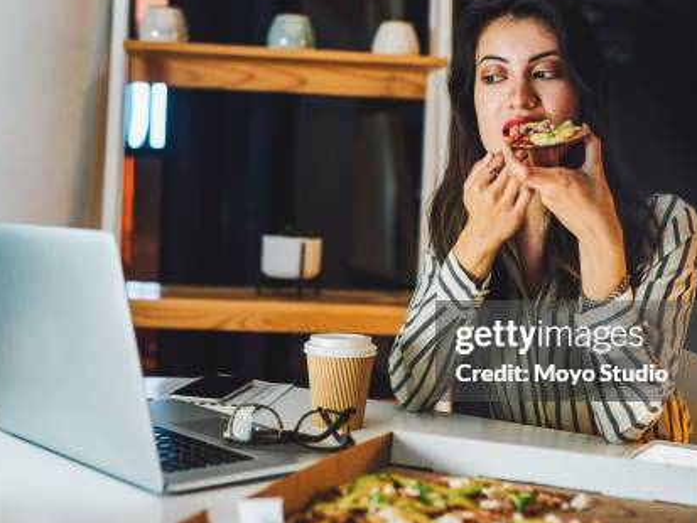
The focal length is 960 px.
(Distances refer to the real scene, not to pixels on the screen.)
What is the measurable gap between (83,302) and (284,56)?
159 centimetres

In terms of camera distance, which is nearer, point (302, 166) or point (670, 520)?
point (670, 520)

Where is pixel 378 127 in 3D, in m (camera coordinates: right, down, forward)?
(0.10, -0.44, 3.13)

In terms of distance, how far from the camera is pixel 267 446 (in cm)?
120

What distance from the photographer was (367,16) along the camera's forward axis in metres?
3.13

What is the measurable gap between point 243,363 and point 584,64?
173 centimetres

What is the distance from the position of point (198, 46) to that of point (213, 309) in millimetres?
671

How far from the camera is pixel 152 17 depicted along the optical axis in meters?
2.45

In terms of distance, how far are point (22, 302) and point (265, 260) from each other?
1.35 meters

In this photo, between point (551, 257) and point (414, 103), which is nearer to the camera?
point (551, 257)

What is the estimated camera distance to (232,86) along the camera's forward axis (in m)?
2.50

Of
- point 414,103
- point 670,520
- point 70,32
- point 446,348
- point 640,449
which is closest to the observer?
point 670,520

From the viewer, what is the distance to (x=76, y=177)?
250 cm

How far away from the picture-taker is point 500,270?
1.79 m

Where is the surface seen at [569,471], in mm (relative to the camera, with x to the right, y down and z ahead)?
(252, 239, 1101)

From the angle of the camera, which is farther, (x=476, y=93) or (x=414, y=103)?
(x=414, y=103)

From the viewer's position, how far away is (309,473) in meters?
0.98

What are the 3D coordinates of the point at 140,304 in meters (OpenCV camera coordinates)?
(-0.51, 0.11, 2.35)

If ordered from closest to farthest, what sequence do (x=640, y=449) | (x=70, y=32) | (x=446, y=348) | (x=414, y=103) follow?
(x=640, y=449)
(x=446, y=348)
(x=70, y=32)
(x=414, y=103)

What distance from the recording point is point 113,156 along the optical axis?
239 centimetres

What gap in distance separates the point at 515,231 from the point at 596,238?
20 cm

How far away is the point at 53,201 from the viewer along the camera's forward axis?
7.97 feet

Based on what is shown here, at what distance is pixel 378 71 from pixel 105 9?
76 cm
